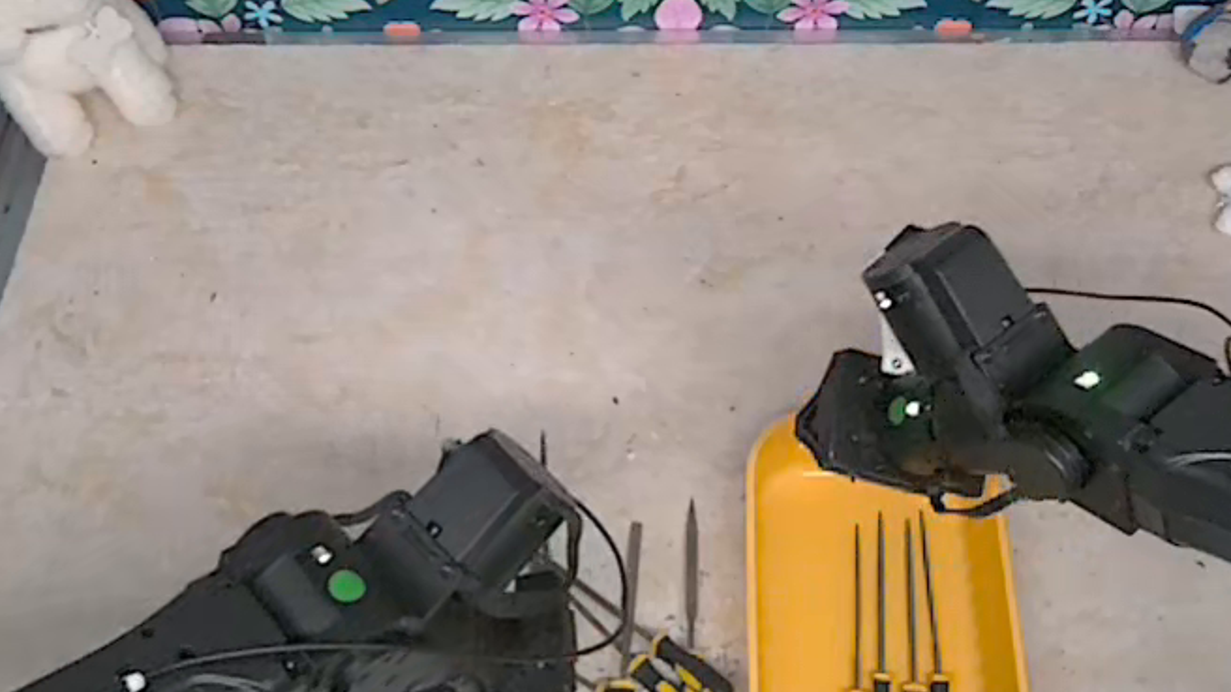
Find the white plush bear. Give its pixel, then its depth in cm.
(59, 45), 108.8 cm
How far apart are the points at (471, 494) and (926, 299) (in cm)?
23.5
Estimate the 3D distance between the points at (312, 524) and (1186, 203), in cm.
80.2
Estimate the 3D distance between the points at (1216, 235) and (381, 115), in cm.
68.9
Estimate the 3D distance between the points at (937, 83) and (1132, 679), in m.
0.53
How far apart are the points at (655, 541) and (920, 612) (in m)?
0.18
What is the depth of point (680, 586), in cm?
91.3
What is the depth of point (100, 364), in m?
1.03
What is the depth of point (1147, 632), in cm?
89.3
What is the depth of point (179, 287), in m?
1.07
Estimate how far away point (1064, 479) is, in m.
0.59
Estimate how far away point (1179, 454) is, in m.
0.56
